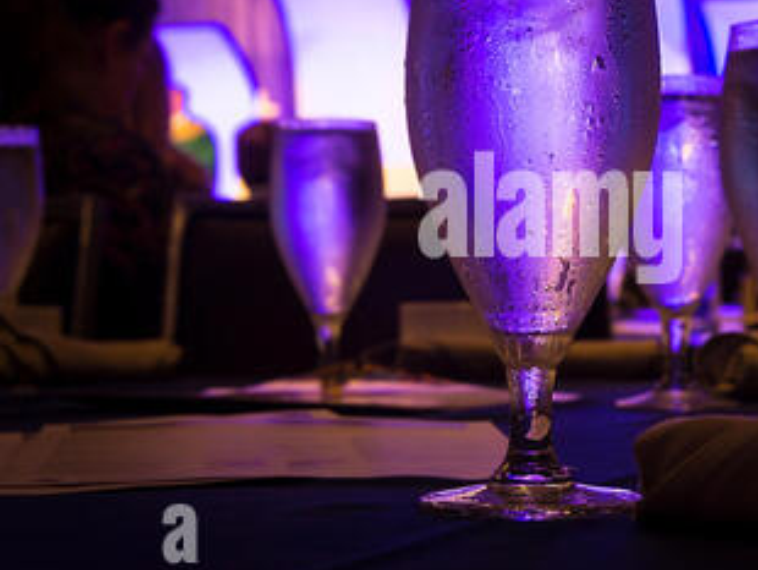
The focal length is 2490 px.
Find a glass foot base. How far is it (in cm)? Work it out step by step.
Location: (531, 502)
Opposite edges: (421, 502), (639, 497)
Size in pixels = sqrt((639 - 421)^2 + (502 - 497)^2) = 218 px
Real size ≈ 6.5 cm
Distance = focal length * real size / size in pixels = 2490 * 6.5 / 218 = 74.2 cm
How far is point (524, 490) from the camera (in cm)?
75.0
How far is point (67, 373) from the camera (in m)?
1.404
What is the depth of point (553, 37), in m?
0.777
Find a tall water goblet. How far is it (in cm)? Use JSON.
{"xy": [529, 150], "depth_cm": 77.0}
